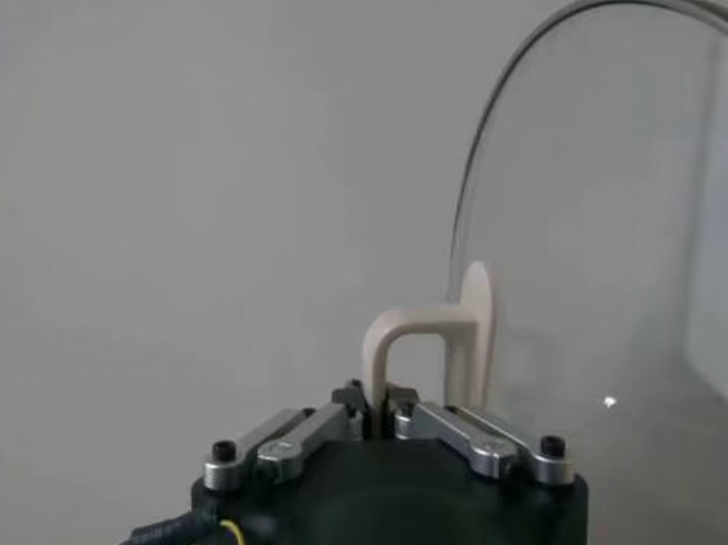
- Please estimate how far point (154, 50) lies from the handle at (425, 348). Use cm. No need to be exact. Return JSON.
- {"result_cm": 49}
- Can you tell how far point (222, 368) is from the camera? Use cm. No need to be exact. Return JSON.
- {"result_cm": 69}
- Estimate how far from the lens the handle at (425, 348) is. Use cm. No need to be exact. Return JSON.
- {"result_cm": 66}
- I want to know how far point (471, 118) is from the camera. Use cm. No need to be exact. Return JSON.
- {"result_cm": 56}
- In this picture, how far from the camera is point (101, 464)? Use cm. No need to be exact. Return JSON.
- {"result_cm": 76}
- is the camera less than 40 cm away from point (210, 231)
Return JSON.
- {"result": false}
